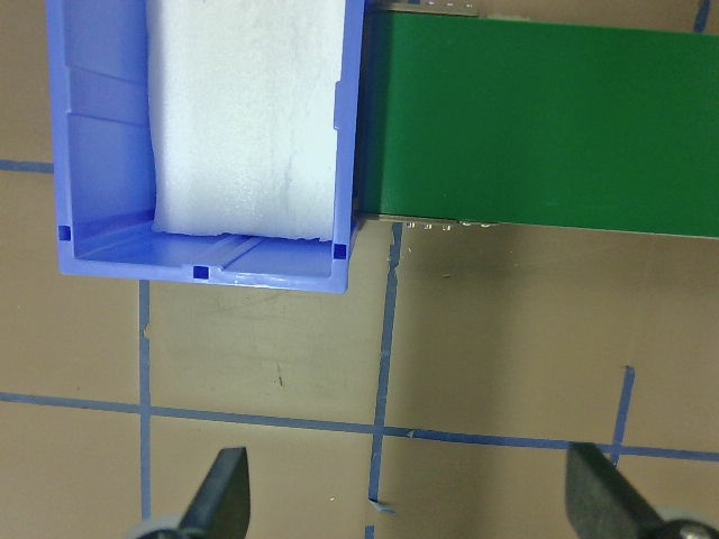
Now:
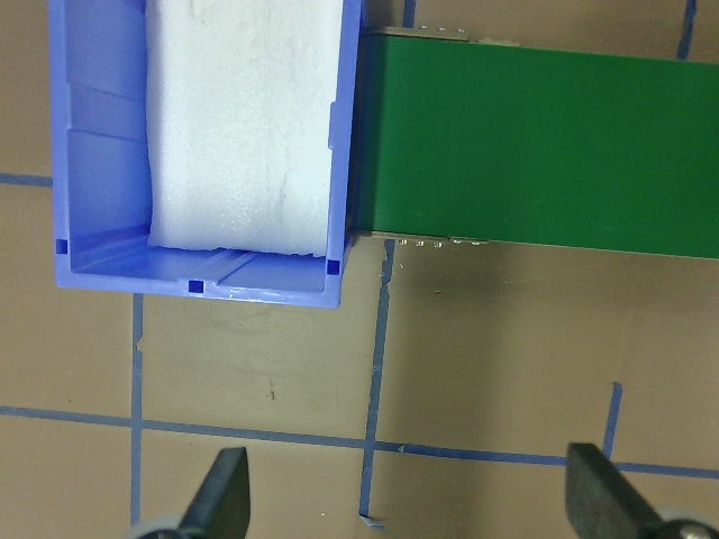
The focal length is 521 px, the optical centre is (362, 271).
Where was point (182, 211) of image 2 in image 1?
[186, 196]
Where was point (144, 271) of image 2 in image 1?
[148, 257]
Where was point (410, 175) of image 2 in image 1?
[418, 157]
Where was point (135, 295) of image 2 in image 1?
[141, 282]
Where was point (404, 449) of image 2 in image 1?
[414, 434]
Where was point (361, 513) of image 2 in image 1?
[370, 498]
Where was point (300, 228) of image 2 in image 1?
[306, 212]
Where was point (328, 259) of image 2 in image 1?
[335, 244]
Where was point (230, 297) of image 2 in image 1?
[236, 282]
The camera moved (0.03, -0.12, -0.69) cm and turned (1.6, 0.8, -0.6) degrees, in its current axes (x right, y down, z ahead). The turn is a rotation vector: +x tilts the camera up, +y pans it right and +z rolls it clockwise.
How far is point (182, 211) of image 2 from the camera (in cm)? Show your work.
In image 1: (186, 196)
Lens distortion: small
With the camera's turn undone = (186, 196) rotated by (-1.6, -0.8, 0.6) degrees = (179, 209)
Parallax in x = 179 - 182 = -3 px, too small to triangulate
Estimated depth: about 45.8 cm
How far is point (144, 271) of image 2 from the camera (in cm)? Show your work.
In image 1: (148, 257)
Lens distortion: small
With the camera's turn undone = (148, 257) rotated by (-1.6, -0.8, 0.6) degrees = (140, 269)
Parallax in x = 140 - 144 = -4 px, too small to triangulate
Estimated depth: about 38.9 cm
